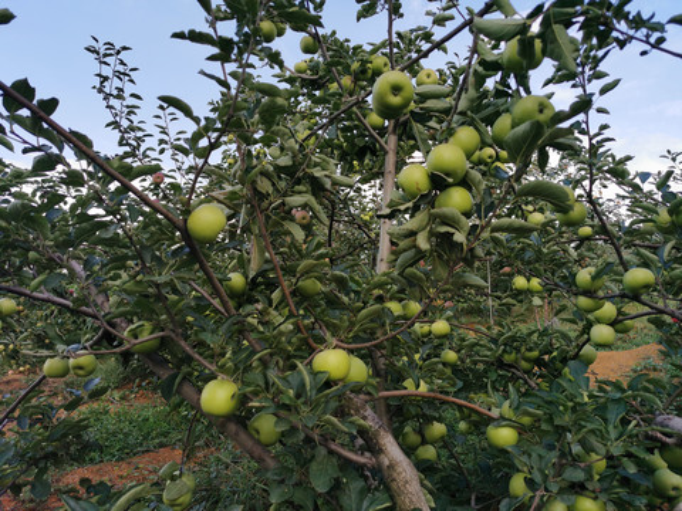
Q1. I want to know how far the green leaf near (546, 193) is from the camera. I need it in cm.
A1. About 64.0 centimetres from the camera.

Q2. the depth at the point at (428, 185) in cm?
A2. About 72.0 centimetres from the camera.

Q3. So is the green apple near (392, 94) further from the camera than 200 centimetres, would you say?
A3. no

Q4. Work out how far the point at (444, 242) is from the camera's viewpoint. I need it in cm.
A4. About 74.9 centimetres.

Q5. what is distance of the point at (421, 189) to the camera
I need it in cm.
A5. It's roughly 71.8 centimetres from the lens.

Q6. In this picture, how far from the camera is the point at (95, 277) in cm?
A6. It's roughly 98.3 centimetres from the lens.

